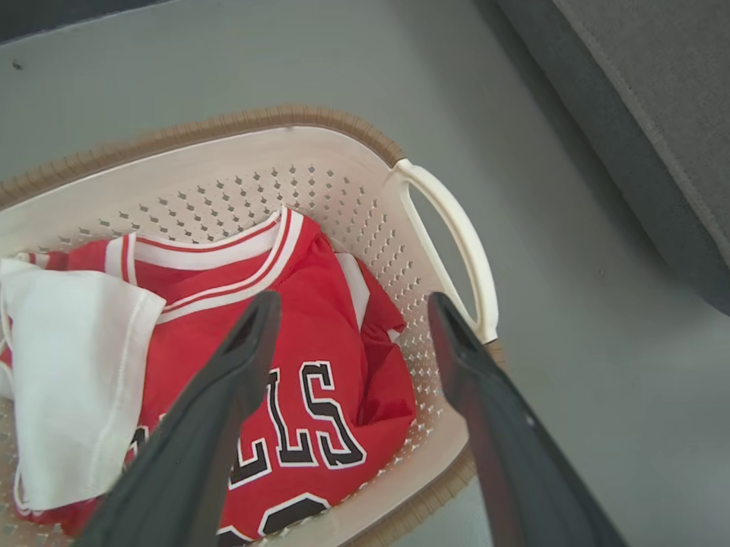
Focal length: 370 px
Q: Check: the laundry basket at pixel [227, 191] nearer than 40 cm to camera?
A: yes
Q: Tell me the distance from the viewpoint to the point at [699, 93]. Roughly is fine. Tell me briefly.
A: Depth: 27 cm.
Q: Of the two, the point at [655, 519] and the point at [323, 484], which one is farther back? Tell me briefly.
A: The point at [655, 519] lies farther out.
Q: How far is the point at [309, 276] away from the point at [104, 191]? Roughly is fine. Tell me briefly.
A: Straight line: 14 cm.
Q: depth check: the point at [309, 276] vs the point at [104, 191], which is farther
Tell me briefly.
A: the point at [309, 276]
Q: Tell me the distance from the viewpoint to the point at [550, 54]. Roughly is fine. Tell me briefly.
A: About 38 cm.
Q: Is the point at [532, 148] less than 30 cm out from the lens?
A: no
